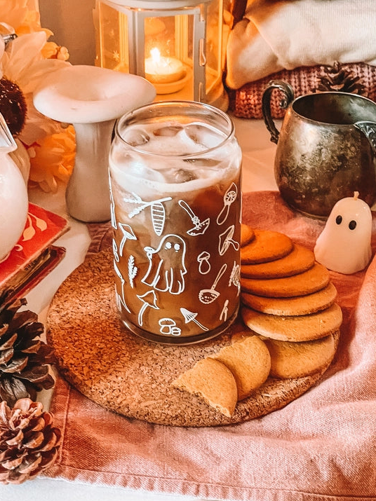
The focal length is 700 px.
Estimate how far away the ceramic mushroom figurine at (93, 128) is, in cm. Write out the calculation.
Edges: (92, 65), (92, 222)
True span ≈ 15.3 cm
Span in pixels = 222 − 65 = 157 px
Depth = focal length × true span ÷ span in pixels = 700 × 15.3 ÷ 157 = 68.2 cm
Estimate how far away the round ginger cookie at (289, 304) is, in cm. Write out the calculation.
Edges: (242, 304), (337, 294)
True span ≈ 7.5 cm
Span in pixels = √((337 − 242)² + (304 − 294)²) = 96 px
Depth = focal length × true span ÷ span in pixels = 700 × 7.5 ÷ 96 = 54.7 cm
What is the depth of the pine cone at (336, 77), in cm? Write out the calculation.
Edges: (317, 82), (364, 86)
True span ≈ 5.2 cm
Span in pixels = √((364 − 317)² + (86 − 82)²) = 47 px
Depth = focal length × true span ÷ span in pixels = 700 × 5.2 ÷ 47 = 77.4 cm
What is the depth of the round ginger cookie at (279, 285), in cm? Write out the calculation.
Edges: (243, 291), (329, 273)
True span ≈ 7.2 cm
Span in pixels = √((329 − 243)² + (291 − 273)²) = 88 px
Depth = focal length × true span ÷ span in pixels = 700 × 7.2 ÷ 88 = 57.3 cm
